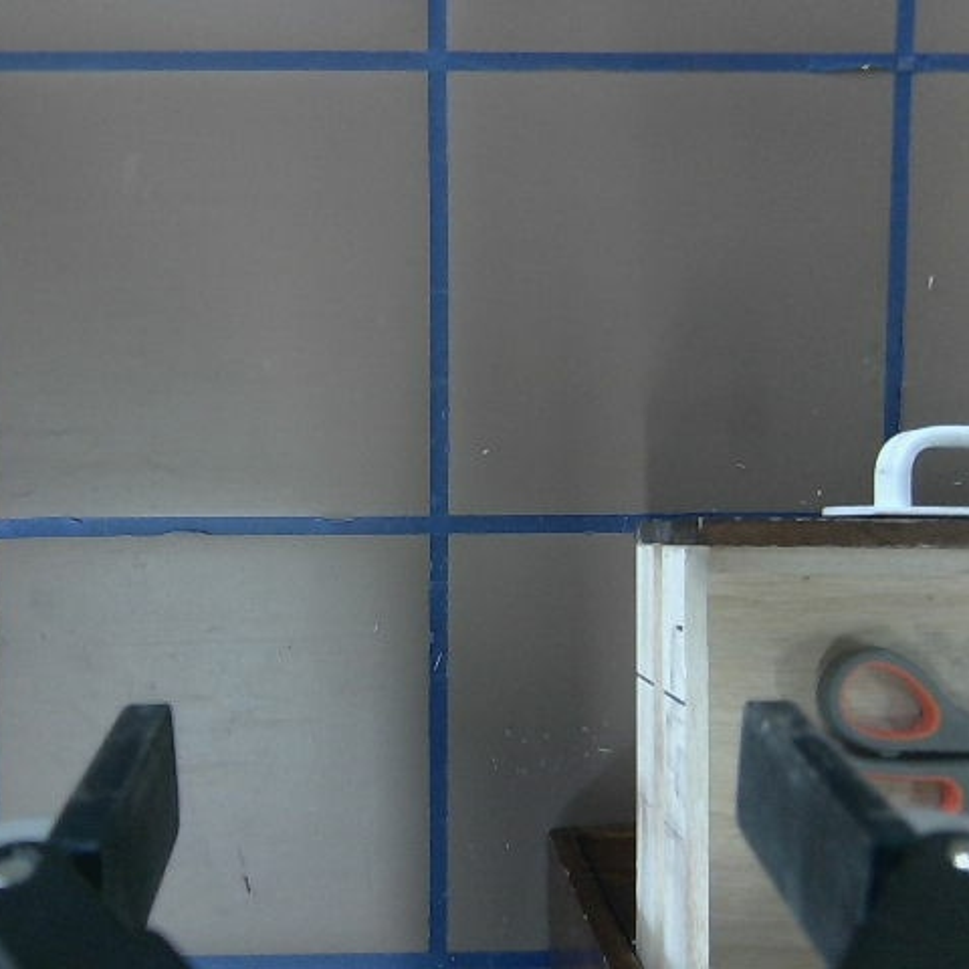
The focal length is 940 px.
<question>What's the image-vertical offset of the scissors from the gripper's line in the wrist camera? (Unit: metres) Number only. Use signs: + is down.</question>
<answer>0.113</answer>
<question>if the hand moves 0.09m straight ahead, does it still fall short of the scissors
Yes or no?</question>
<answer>yes</answer>
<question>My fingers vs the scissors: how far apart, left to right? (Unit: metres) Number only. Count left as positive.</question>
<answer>-0.202</answer>
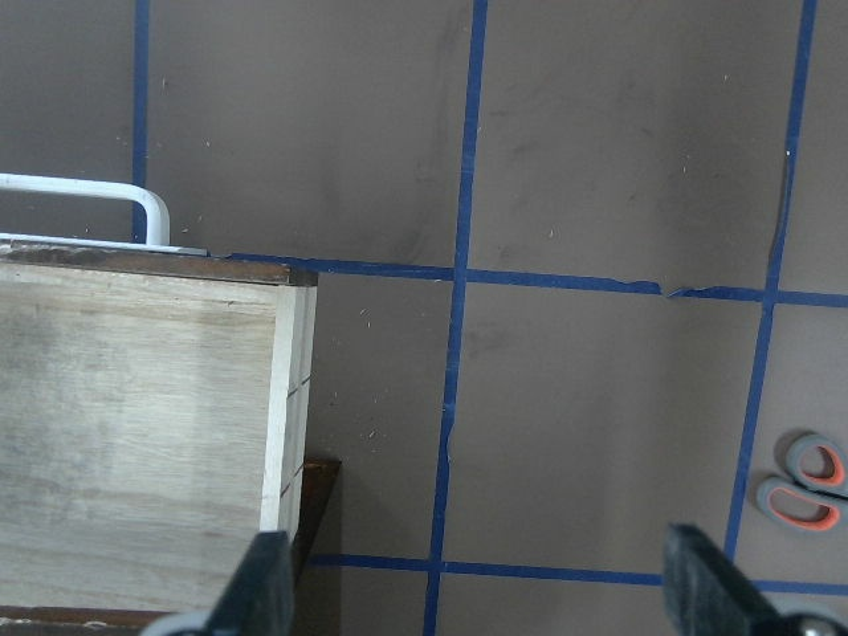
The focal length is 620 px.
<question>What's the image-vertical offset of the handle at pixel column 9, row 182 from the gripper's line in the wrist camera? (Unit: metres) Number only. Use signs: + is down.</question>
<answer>-0.113</answer>
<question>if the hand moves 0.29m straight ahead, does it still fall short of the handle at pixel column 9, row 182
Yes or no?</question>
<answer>no</answer>
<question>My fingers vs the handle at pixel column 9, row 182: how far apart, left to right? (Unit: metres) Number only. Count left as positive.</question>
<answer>0.232</answer>
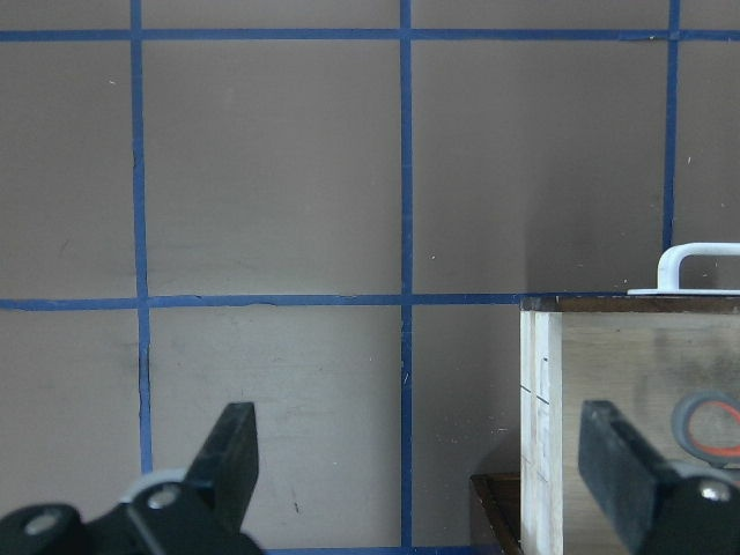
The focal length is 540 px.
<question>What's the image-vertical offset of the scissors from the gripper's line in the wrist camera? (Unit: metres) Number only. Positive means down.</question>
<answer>0.130</answer>
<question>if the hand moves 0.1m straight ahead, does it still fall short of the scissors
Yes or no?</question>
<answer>yes</answer>
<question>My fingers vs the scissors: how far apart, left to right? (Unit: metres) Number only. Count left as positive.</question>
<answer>-0.222</answer>
